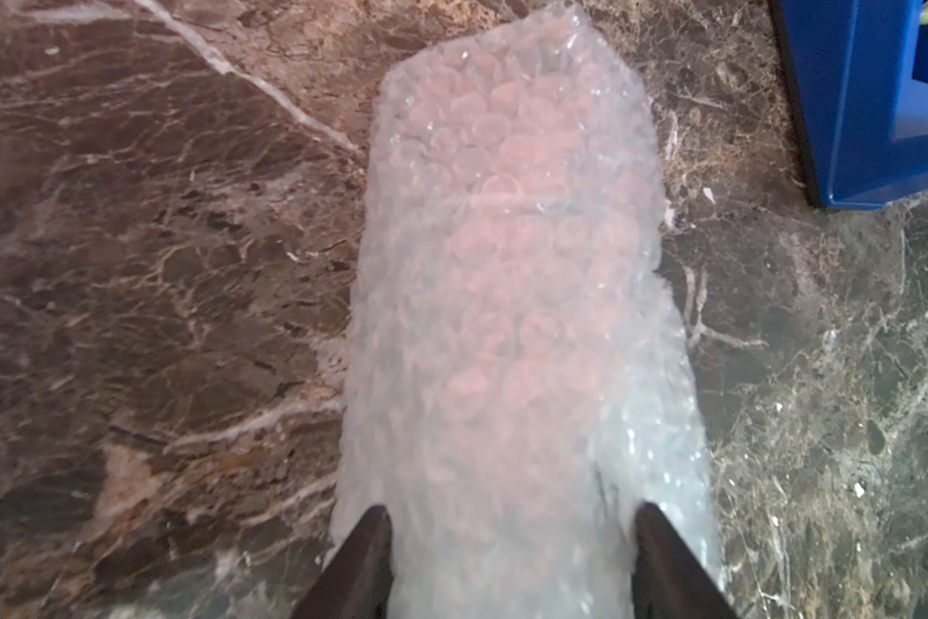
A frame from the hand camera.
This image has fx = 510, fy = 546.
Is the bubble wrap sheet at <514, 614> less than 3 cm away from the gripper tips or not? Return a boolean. true
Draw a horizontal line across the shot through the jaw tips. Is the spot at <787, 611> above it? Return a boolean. false
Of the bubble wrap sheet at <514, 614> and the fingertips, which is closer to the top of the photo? the fingertips
